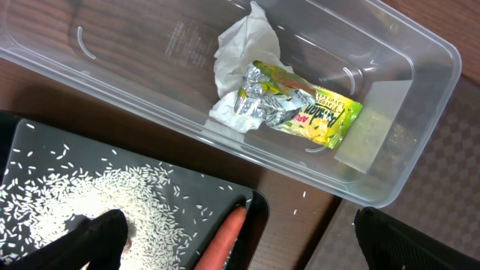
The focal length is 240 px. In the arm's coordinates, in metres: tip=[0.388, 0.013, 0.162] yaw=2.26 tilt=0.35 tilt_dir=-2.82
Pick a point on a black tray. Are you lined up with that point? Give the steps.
Black tray: pixel (40, 139)
Where the gripper would land: (220, 146)
Gap right in the picture ≈ -0.178 m
Gap up in the picture ≈ 0.009 m
Picture right, in the arm's axes = (cos(yaw), sin(yaw)) = (cos(2.26), sin(2.26)) = (-0.636, 0.772)
Picture up, in the arm's axes = (-sin(yaw), cos(yaw)) = (-0.772, -0.636)
Move = gap right × picture right + gap up × picture up = -0.178 × (-0.636, 0.772) + 0.009 × (-0.772, -0.636) = (0.106, -0.143) m
Goal = tip + move = (0.388, 0.013) + (0.106, -0.143) = (0.494, -0.130) m
Distance to move = √(0.106² + (-0.143)²) = 0.178 m
Lined up (within 0.02 m)? 0.178 ≥ 0.02, so no
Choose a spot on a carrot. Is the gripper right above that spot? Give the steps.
Carrot: pixel (214, 258)
Where the gripper would land: (220, 146)
Gap right in the picture ≈ -0.007 m
Gap up in the picture ≈ -0.114 m
Picture right, in the arm's axes = (cos(yaw), sin(yaw)) = (cos(2.26), sin(2.26)) = (-0.636, 0.772)
Picture up, in the arm's axes = (-sin(yaw), cos(yaw)) = (-0.772, -0.636)
Move = gap right × picture right + gap up × picture up = -0.007 × (-0.636, 0.772) + (-0.114) × (-0.772, -0.636) = (0.092, 0.067) m
Goal = tip + move = (0.388, 0.013) + (0.092, 0.067) = (0.480, 0.080) m
Distance to move = √(0.092² + 0.067²) = 0.114 m
Lined up (within 0.02 m)? 0.114 ≥ 0.02, so no
